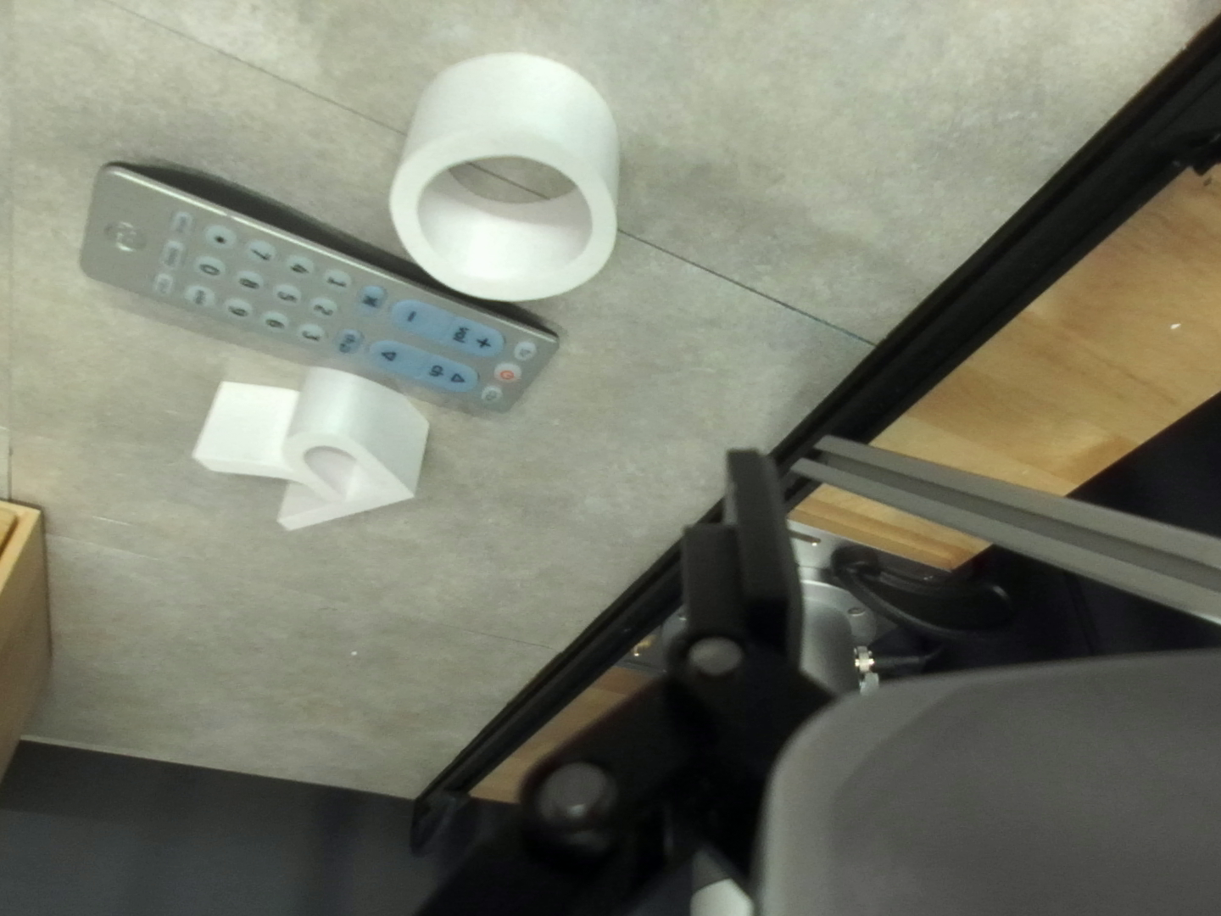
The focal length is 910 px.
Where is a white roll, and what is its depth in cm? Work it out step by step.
Location: (505, 106)
Edge pixels: (499, 299), (510, 52)
Apparent size = sqrt((510 - 499)**2 + (299 - 52)**2) = 247 px
Actual size ~ 7.2 cm
Depth = focal length * actual size / apparent size = 910 * 7.2 / 247 = 26.5 cm
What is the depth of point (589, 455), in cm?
42.1
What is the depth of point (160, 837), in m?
0.779
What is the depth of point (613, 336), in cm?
36.2
